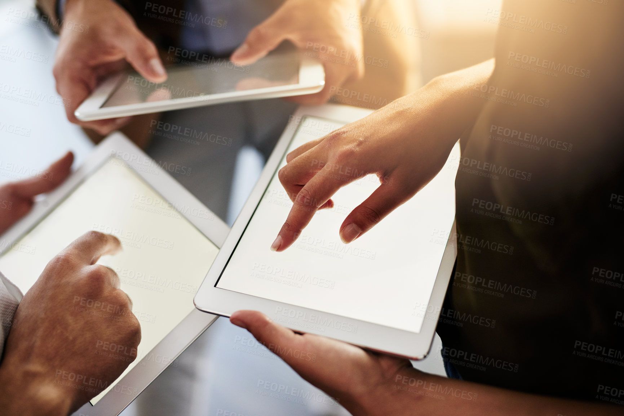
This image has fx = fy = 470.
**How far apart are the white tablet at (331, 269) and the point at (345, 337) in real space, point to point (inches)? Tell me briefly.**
Close to 2.1 in.

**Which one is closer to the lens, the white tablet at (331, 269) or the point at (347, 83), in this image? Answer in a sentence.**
The white tablet at (331, 269) is in front.

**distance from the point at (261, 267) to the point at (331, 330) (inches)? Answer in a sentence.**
My estimate is 2.8 in.

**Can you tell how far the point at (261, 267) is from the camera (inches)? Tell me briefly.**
Somewhere near 14.0 in.

